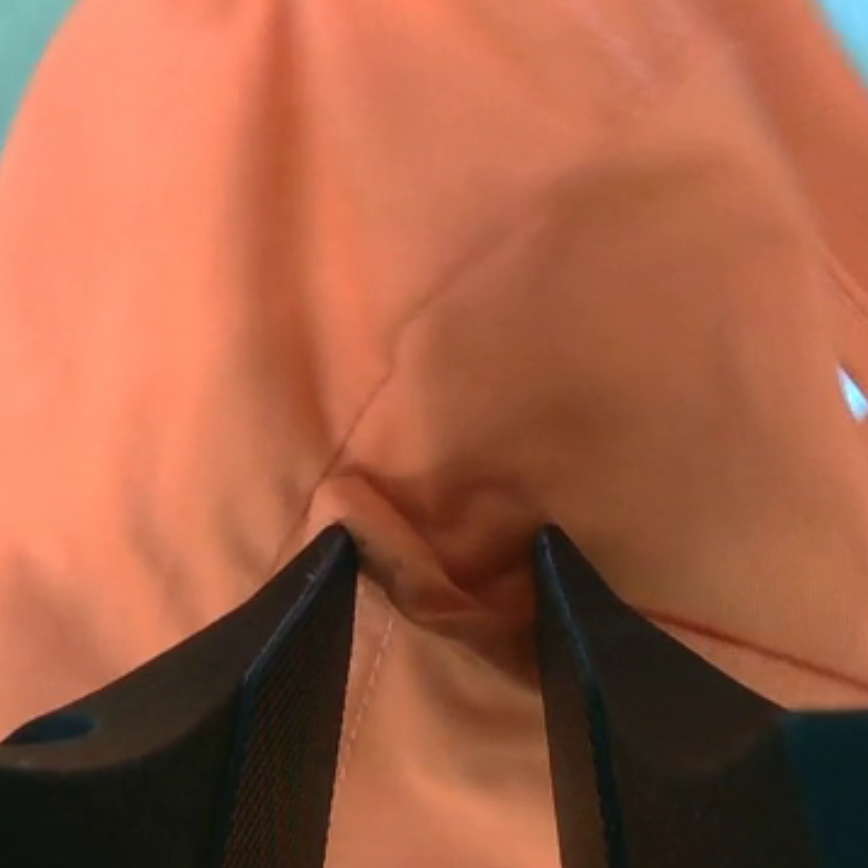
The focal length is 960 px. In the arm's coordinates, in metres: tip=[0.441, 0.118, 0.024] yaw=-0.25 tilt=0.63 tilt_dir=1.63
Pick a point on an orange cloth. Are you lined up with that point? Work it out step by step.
Orange cloth: pixel (453, 198)
Going straight down, the gripper lands at: (439, 549)
Gap right in the picture ≈ 0.004 m
Gap up in the picture ≈ 0.054 m
Picture right, in the arm's axes = (cos(yaw), sin(yaw)) = (cos(-0.25), sin(-0.25)) = (0.969, -0.247)
Picture up, in the arm's axes = (-sin(yaw), cos(yaw)) = (0.247, 0.969)
Move = gap right · picture right + gap up · picture up = 0.004 · (0.969, -0.247) + 0.054 · (0.247, 0.969) = (0.017, 0.051) m
Target = tip + move = (0.441, 0.118) + (0.017, 0.051) = (0.458, 0.169) m
Length of the move = √(0.017² + 0.051²) = 0.054 m
Lined up (within 0.02 m)? 0.054 ≥ 0.02, so no
